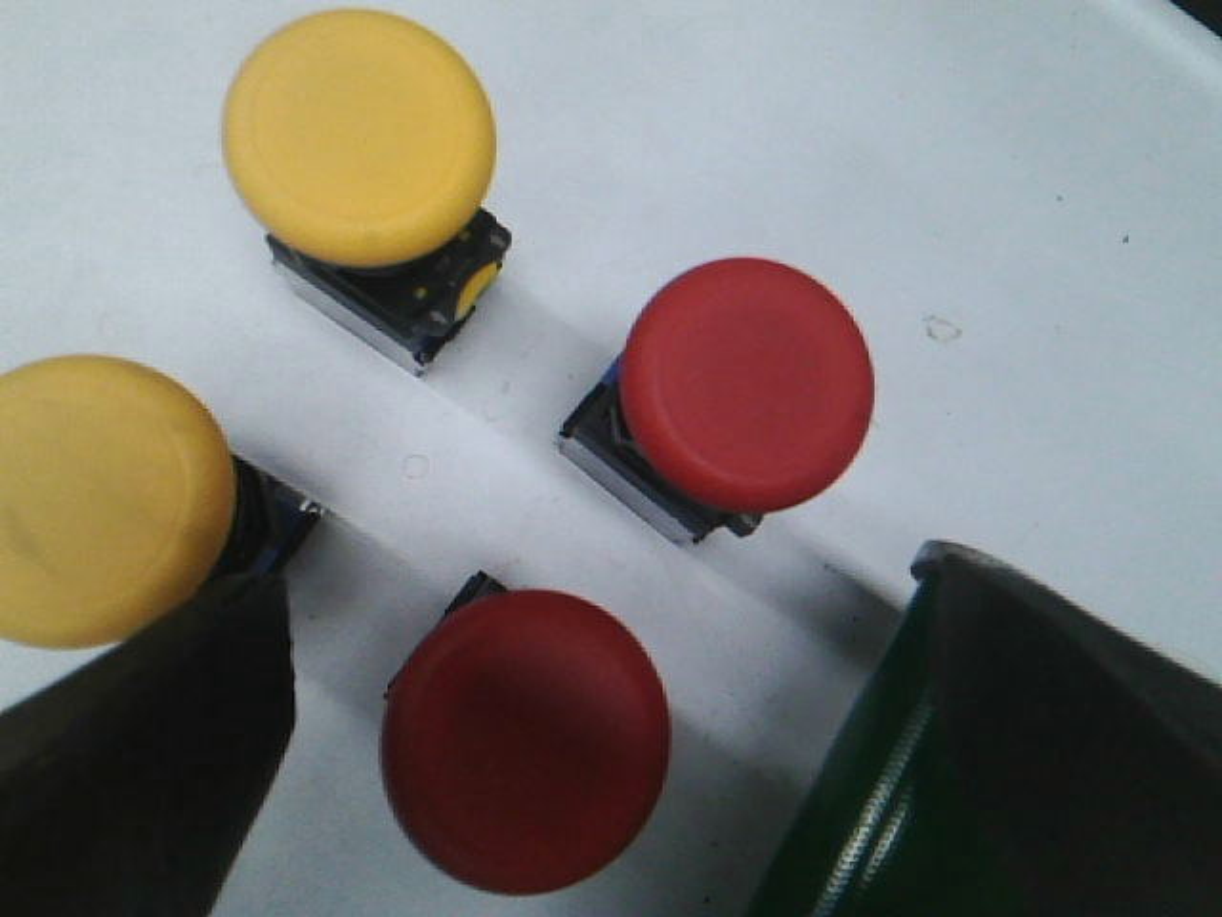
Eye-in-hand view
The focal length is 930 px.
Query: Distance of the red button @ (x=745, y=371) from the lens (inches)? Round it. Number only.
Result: 5
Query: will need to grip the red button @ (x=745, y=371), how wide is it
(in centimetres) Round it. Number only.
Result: 4
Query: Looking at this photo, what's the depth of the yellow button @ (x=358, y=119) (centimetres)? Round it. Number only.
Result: 13
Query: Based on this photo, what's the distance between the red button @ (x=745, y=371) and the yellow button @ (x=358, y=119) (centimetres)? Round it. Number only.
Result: 7
